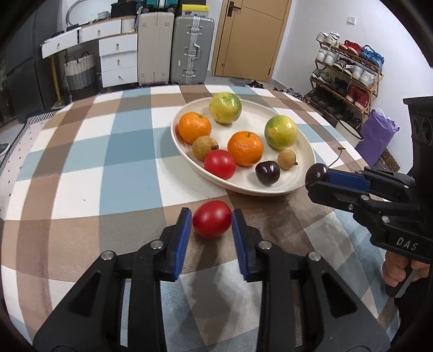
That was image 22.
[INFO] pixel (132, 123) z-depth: 11.5 inches
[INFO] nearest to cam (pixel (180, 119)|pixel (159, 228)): Pixel (159, 228)
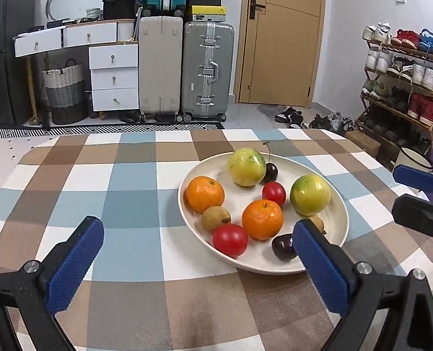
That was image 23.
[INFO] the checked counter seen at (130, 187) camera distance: 13.9 inches
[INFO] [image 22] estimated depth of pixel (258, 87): 80.7 inches
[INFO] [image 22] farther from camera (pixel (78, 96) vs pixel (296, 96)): Pixel (296, 96)
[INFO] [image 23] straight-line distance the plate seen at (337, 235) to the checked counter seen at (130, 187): 12.8 inches
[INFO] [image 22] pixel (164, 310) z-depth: 4.4 inches
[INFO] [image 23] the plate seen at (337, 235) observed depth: 11.2 inches
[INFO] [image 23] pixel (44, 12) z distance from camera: 52.9 inches
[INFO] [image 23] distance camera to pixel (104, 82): 63.3 inches
